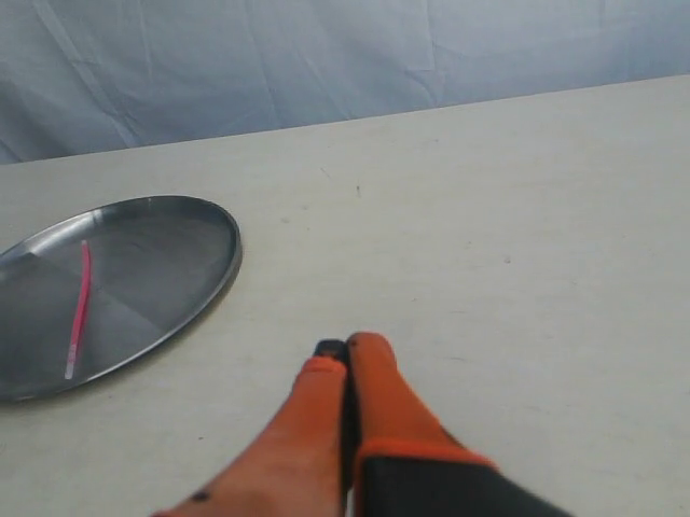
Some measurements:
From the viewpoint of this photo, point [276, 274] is 0.439 meters away.
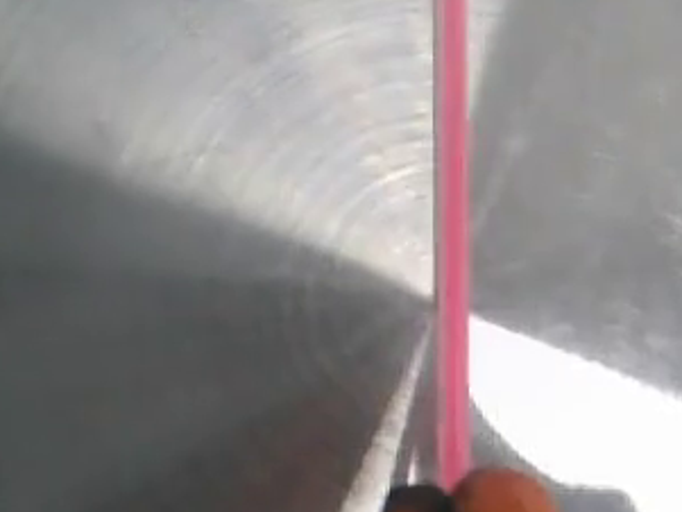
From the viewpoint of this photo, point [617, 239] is 0.182 meters away.
